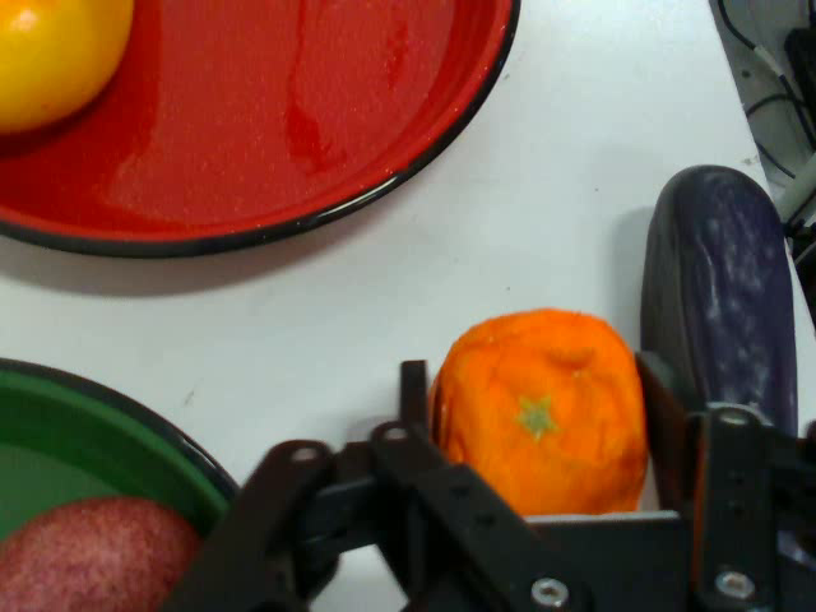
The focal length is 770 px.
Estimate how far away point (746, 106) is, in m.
1.021
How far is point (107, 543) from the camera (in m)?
0.178
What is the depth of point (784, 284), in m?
0.231
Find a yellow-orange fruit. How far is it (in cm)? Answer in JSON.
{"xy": [51, 52], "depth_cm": 25.1}
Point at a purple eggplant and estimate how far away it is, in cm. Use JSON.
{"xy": [717, 293], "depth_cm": 22.7}
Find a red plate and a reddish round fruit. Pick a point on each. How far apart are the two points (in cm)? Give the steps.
Red plate: at (320, 115), depth ≈ 28.5 cm
Reddish round fruit: at (96, 555), depth ≈ 17.6 cm
Gap in the image plane ≈ 13.2 cm
Depth gap = 28.5 - 17.6 = 10.9 cm
Distance = sqrt(gap in the image plane^2 + depth gap^2) = sqrt(13.2^2 + 10.9^2) = 17.1 cm
